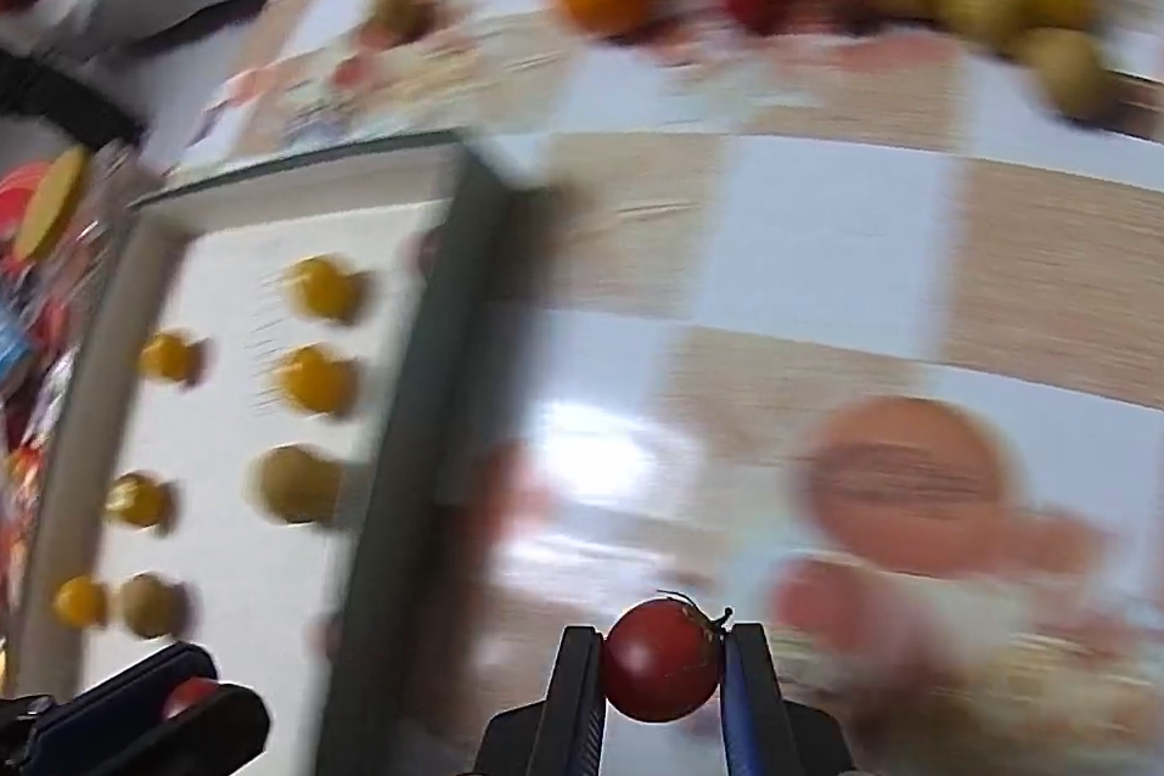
how wide would u say the red tomato seen at <665, 651> is
around 19mm

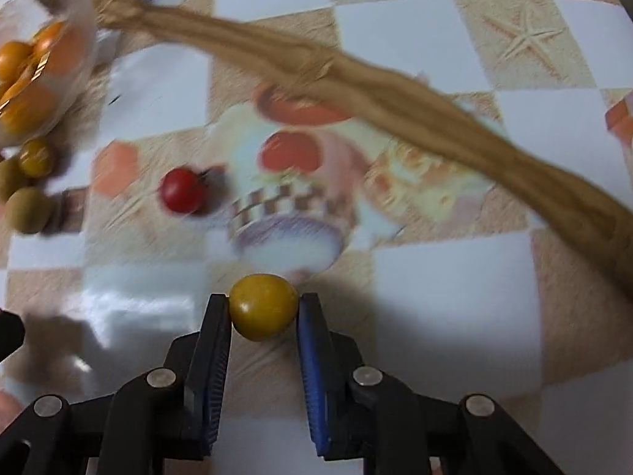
how wide would u say the yellow fruit seen at <262, 300> is
around 21mm

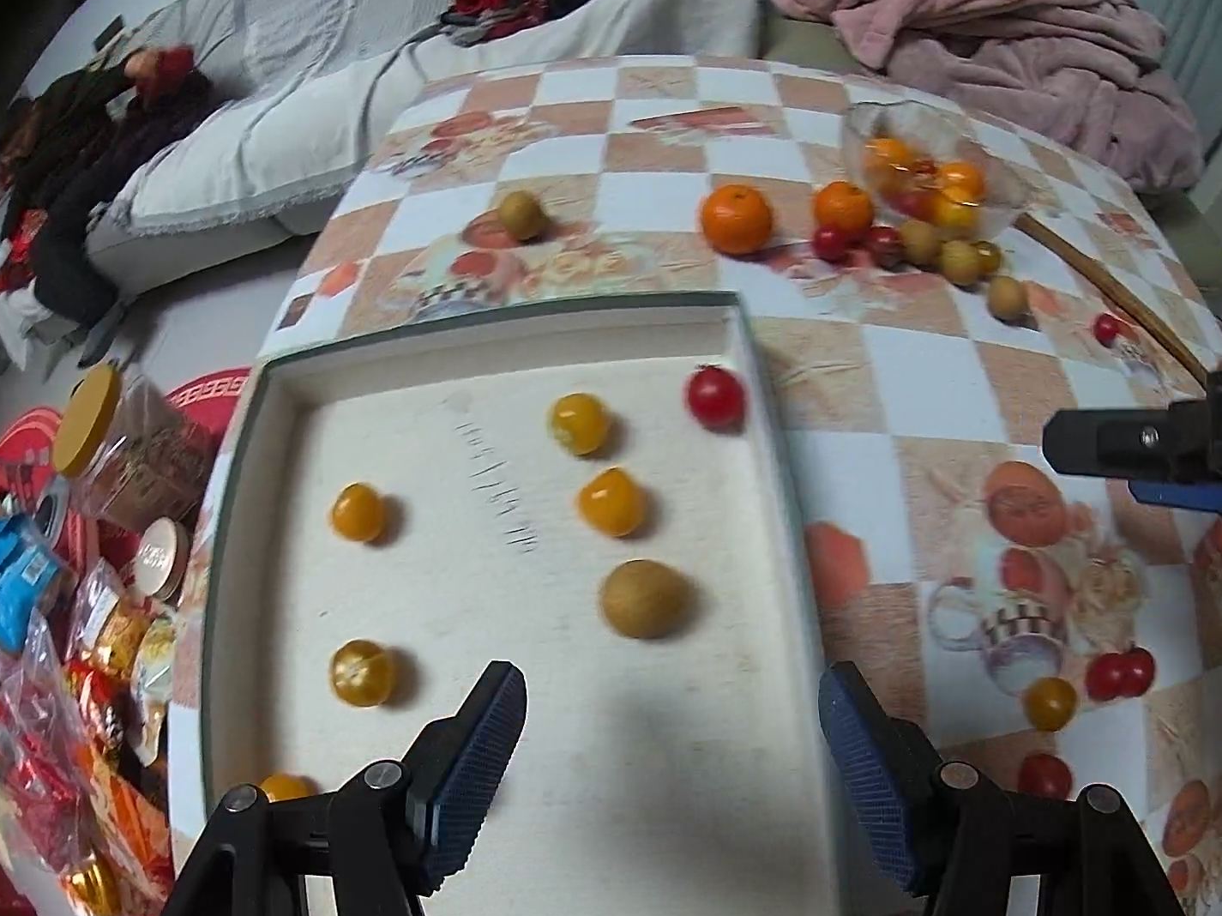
how wide would u say the yellow cherry tomato seen at <578, 418> is
around 23mm

